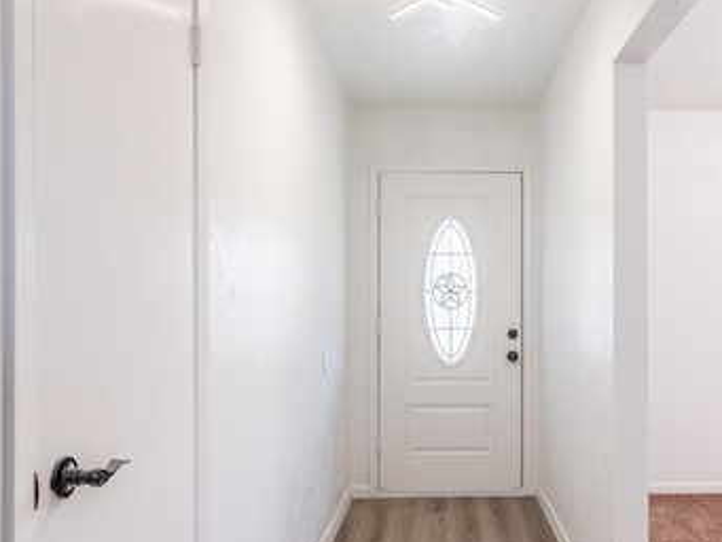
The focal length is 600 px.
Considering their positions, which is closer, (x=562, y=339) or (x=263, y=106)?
(x=263, y=106)

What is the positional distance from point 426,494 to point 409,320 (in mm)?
1150

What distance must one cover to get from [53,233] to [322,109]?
2330 mm

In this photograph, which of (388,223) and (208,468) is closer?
(208,468)

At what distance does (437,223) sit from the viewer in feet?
13.1

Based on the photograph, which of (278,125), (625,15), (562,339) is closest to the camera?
(625,15)

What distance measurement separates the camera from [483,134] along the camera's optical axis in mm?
3954

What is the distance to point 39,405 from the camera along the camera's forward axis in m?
1.00

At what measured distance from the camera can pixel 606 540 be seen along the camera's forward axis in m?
2.12

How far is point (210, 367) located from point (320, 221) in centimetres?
161

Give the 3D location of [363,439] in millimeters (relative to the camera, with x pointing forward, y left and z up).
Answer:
(4003, -40, -1118)

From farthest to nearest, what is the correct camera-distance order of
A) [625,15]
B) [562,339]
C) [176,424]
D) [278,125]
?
[562,339]
[278,125]
[625,15]
[176,424]

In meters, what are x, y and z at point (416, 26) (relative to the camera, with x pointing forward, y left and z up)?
(2.82, -0.27, 1.12)

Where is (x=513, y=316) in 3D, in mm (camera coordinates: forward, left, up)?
(3899, -1030, -305)

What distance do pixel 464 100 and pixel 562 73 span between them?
31.8 inches

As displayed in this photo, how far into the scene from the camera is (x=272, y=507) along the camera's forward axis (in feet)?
7.16

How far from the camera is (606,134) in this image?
2.21m

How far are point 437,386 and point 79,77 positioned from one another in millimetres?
3194

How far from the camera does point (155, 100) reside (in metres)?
1.40

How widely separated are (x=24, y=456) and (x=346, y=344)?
3.01 meters

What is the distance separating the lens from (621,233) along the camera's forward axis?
6.79 ft

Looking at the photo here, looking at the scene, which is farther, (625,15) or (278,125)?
(278,125)

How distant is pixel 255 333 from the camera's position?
202 centimetres
